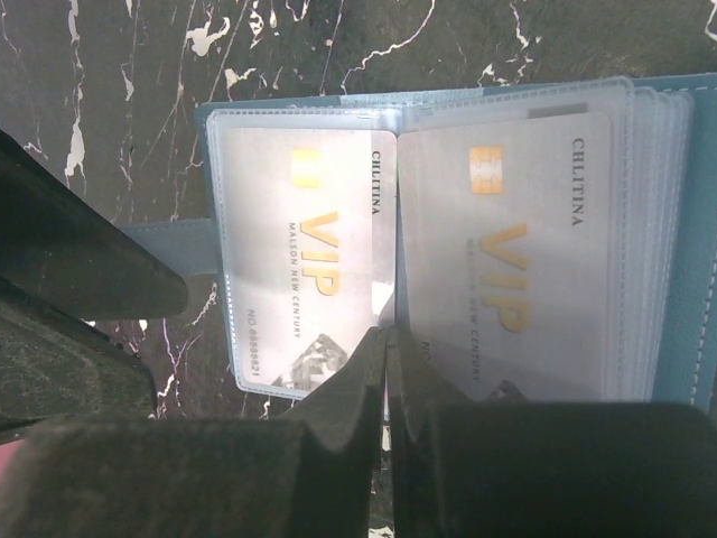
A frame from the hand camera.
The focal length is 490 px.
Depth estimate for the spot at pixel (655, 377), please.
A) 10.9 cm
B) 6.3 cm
A)
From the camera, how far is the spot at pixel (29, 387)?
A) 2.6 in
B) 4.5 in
B)
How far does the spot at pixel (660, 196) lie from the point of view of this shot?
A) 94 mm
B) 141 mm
A)
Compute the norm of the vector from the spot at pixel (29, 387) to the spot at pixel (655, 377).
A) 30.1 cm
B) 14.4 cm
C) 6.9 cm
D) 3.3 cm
B)
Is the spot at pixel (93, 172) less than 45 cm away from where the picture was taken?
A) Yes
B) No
A)
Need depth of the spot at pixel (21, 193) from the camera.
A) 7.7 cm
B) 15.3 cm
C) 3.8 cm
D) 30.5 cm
B)
